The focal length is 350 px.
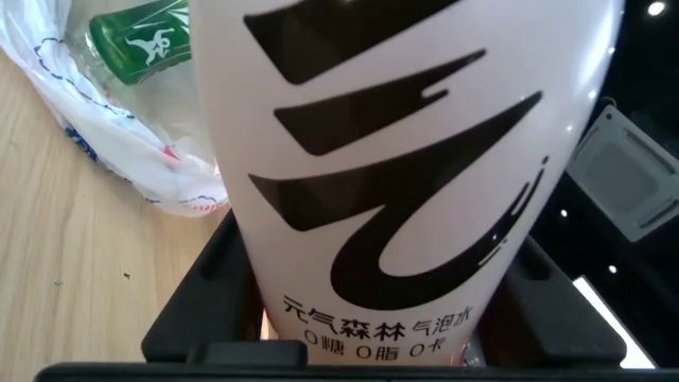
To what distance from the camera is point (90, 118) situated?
0.802 feet

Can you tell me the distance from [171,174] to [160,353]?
255 millimetres

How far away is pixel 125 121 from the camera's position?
10.04 inches

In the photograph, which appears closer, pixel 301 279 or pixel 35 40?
pixel 301 279

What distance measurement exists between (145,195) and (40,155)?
0.377 ft

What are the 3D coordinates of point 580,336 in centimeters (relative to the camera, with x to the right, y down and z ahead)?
(4.7, 2.9, 6.8)

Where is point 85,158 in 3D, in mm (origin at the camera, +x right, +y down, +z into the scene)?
(-195, -24, 267)

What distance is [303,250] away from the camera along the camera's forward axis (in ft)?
0.206

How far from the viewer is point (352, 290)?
0.216 ft

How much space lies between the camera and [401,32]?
0.137ft

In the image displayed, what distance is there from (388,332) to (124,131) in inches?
10.24

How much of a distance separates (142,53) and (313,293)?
1.184ft

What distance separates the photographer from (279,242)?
64mm

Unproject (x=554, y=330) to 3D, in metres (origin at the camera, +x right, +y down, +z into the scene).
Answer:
(0.043, 0.028, 0.069)

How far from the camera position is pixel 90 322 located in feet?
0.675

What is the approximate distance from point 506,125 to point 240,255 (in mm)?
69

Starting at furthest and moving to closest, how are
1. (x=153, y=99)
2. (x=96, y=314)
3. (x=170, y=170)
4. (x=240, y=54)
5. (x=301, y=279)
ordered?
(x=153, y=99), (x=170, y=170), (x=96, y=314), (x=301, y=279), (x=240, y=54)

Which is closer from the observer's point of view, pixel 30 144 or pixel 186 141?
pixel 30 144

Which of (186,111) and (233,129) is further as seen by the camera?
(186,111)

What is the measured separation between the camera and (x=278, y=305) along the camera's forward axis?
0.078 m

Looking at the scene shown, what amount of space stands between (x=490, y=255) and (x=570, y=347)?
2.4 centimetres

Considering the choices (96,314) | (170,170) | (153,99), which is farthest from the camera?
(153,99)

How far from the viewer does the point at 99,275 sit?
0.752 feet
